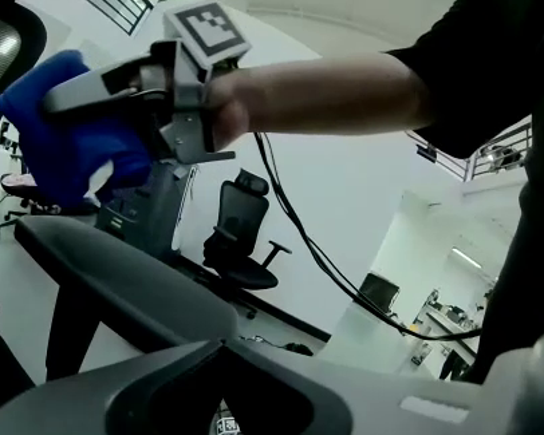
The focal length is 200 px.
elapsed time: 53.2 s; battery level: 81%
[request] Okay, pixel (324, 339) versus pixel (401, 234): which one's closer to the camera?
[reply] pixel (324, 339)
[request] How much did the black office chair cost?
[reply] The photo can't tell me that.
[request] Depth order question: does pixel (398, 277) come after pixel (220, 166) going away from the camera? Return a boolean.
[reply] true
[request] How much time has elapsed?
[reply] The elapsed time is 53.2 s.
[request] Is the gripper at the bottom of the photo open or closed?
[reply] I can't tell for sure, because its jaws are only partly in view.
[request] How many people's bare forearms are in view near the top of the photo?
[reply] Just one.
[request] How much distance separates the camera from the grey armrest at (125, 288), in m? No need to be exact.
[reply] 0.1
